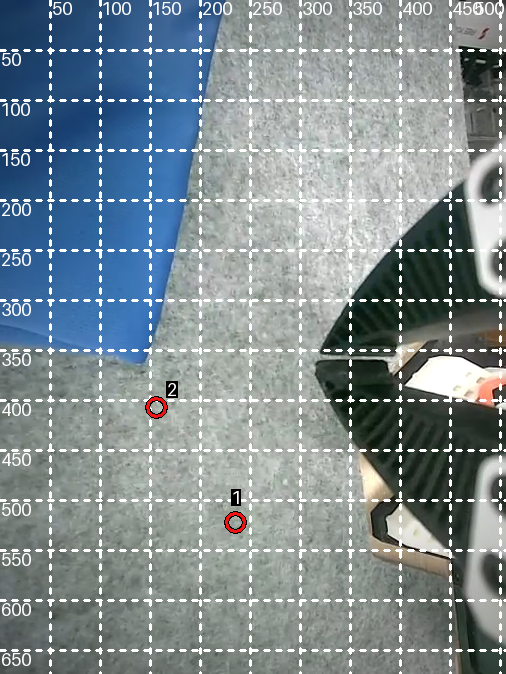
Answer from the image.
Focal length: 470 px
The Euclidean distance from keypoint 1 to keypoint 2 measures 0.066 m.
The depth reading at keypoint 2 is 0.203 m.
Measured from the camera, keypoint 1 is 0.218 m away.
